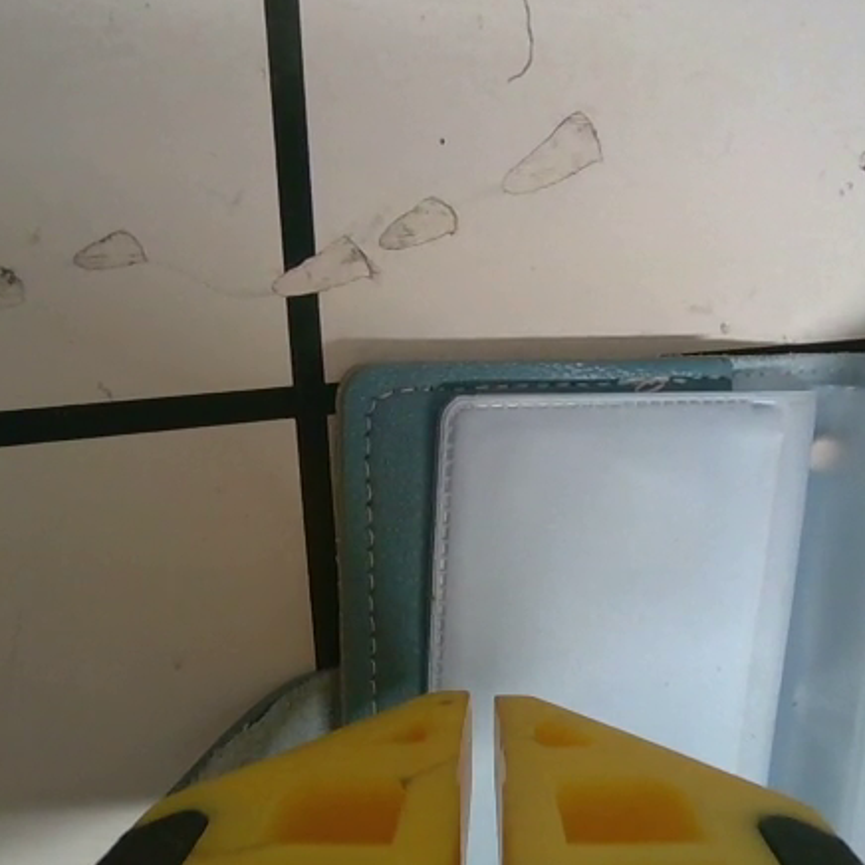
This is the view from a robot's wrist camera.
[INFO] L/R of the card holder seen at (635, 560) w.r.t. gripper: right
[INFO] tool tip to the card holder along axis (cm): 2.5
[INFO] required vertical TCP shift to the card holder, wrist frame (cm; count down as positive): -0.7
